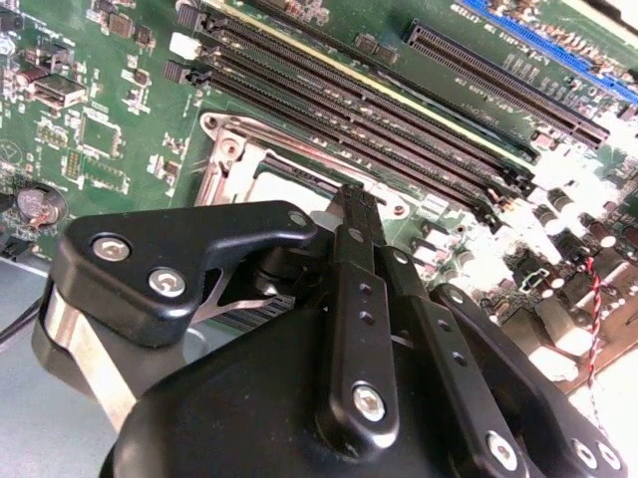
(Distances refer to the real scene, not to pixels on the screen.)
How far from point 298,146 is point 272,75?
3.1cm

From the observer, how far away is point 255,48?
5.90 inches

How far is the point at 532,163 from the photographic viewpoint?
153 millimetres

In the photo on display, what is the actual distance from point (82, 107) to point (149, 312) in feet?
0.485

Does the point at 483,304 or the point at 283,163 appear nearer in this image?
the point at 283,163

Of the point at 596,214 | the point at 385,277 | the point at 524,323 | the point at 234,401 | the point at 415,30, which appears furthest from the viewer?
the point at 524,323

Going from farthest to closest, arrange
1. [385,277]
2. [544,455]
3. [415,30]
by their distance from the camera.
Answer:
[415,30] → [385,277] → [544,455]

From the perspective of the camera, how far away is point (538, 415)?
0.290ft

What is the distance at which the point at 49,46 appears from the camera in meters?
0.157

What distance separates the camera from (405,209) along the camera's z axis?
0.186 m

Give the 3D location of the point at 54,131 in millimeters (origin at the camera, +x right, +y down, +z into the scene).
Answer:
(-121, -48, 180)

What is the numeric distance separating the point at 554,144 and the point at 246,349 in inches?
6.28

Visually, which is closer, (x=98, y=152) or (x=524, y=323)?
(x=98, y=152)

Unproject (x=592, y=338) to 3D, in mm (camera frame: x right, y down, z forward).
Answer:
(118, 44, 168)

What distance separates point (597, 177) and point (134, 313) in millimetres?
193

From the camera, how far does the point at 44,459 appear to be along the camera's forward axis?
15.5 cm

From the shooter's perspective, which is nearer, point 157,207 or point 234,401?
point 234,401

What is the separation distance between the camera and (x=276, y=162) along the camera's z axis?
17.6 centimetres

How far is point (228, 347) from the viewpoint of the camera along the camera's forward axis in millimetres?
71

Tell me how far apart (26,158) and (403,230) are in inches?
7.31

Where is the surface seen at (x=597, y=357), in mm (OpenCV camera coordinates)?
(136, 59, 190)

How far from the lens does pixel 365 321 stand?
3.36 inches

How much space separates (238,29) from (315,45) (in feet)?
0.117
